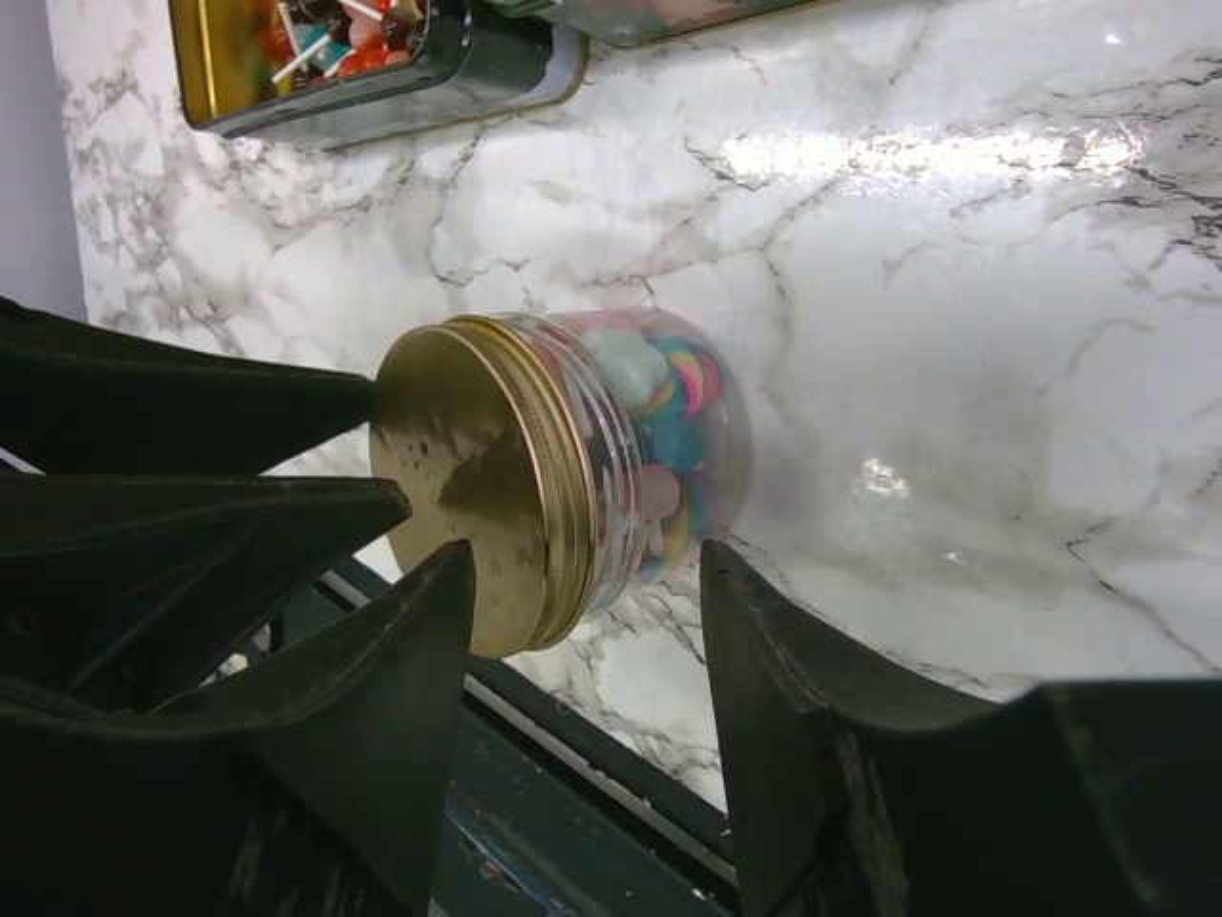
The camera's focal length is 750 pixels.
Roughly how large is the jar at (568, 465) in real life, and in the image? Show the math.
True size ≈ 9.1 cm
Edge pixels: (413, 504), (747, 422)
Size in pixels = √((747 − 413)² + (504 − 422)²) = 344 px
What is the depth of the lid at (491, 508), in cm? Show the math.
True size ≈ 7.5 cm
Edge pixels: (446, 323), (525, 647)
Size in pixels = √((525 − 446)² + (647 − 323)²) = 333 px
Depth = focal length × true size / size in pixels = 750 × 7.5 / 333 = 16.9 cm
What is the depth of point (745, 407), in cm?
20.7
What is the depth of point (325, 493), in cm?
17.1
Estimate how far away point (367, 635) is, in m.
0.10
